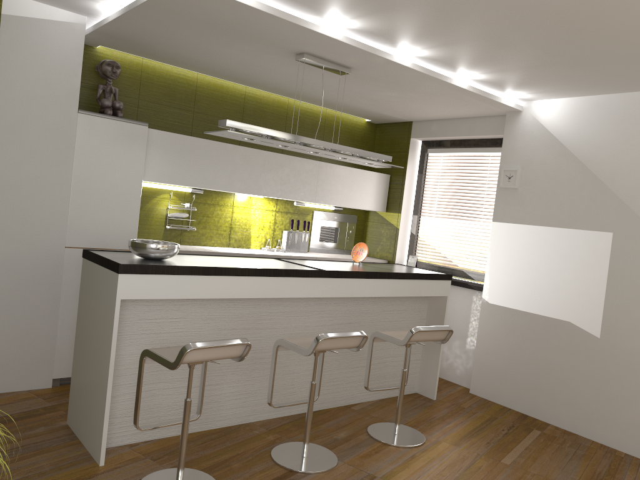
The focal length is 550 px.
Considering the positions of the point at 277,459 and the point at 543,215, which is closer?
the point at 277,459

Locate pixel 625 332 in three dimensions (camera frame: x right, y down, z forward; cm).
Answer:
(234, 71, 425)

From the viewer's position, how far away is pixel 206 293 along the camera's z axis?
11.1ft

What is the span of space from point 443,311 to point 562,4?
277 centimetres

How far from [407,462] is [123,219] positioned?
2764 millimetres

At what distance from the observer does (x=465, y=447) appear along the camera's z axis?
12.9 ft

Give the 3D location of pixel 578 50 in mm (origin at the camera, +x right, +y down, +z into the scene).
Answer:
(1646, -1204, 3531)

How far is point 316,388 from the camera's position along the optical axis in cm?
372

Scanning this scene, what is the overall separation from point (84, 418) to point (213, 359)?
3.67 feet

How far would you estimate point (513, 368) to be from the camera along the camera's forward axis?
495 cm

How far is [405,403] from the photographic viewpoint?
476 cm

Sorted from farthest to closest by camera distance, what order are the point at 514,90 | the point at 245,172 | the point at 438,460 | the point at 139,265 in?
the point at 245,172, the point at 514,90, the point at 438,460, the point at 139,265

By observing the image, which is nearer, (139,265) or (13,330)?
(139,265)

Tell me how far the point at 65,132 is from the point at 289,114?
94.5 inches

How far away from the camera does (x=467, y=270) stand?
571 cm

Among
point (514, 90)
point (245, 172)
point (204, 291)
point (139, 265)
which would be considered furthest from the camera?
point (245, 172)

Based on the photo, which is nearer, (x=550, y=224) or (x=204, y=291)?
(x=204, y=291)

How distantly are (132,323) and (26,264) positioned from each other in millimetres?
1208

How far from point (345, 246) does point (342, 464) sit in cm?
332

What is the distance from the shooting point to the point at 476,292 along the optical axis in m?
5.42

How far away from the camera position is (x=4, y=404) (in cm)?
375

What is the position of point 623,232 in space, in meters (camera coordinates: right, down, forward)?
(2.36, -0.06, 4.30)

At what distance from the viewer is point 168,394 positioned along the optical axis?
3.52 m
